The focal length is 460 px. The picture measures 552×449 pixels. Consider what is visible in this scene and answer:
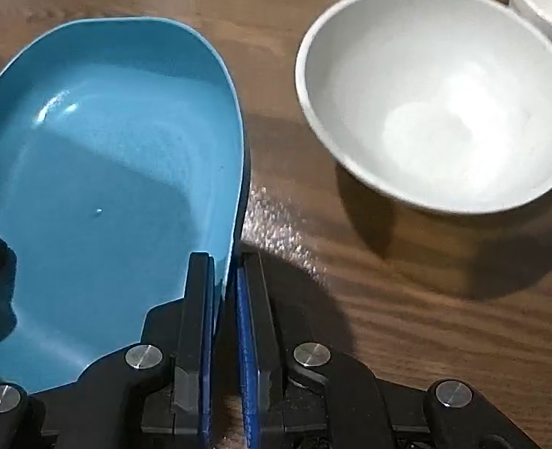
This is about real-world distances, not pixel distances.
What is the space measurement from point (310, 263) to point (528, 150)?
12.4cm

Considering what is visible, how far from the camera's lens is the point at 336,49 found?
0.224 m

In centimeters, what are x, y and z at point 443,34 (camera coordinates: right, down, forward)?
(9.8, -10.3, 23.4)

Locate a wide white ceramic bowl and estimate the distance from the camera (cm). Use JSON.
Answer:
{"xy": [440, 99], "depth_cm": 24.6}

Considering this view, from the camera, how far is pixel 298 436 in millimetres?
76

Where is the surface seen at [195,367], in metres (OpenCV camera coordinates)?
(-0.015, 0.028, 0.087)

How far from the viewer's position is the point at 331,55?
0.223 metres

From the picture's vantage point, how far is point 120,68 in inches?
6.59

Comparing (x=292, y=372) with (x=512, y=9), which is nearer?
(x=292, y=372)

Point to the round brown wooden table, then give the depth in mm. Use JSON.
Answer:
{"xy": [485, 344], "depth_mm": 196}

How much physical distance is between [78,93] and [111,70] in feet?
0.058

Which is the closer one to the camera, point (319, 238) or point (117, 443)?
point (117, 443)

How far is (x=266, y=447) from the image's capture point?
7.7cm

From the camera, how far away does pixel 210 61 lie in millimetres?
149

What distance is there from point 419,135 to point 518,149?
0.184ft

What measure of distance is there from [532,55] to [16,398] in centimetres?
25.9

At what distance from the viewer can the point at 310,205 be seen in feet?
0.770

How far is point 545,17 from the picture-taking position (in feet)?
0.660
